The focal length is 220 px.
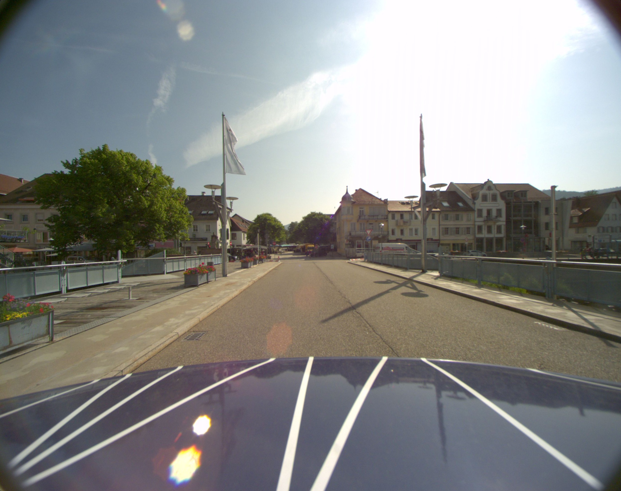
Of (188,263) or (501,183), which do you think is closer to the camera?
(188,263)

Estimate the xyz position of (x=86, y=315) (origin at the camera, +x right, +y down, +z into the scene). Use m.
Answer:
(-5.64, 1.68, 5.45)

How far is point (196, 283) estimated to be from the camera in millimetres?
8365

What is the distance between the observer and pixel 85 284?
8226 millimetres

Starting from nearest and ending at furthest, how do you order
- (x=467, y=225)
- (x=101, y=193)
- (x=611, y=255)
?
(x=101, y=193), (x=611, y=255), (x=467, y=225)

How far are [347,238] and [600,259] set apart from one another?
114 feet

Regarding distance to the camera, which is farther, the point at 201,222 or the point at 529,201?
the point at 529,201

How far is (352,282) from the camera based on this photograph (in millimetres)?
10470

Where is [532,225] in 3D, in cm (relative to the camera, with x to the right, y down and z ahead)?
(4745, -470, 4687)

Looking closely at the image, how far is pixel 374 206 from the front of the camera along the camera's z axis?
4355cm

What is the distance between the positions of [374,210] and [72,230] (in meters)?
42.1

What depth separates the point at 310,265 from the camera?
2096cm

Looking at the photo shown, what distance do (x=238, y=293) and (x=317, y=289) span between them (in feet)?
10.1

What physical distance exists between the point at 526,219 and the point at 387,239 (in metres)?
32.5

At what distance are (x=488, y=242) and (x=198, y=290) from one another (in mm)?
56382

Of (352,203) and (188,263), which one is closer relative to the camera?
(188,263)

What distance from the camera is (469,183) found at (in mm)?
51866

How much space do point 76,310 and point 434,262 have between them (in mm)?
15022

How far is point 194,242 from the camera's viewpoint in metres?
40.3

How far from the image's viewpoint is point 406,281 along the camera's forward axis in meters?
9.95

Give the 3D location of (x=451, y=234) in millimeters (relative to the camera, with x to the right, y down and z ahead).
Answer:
(28877, -2867, 45029)

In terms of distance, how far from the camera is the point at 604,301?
15.6 feet

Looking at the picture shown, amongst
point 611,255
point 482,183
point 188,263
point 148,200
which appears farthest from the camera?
point 482,183
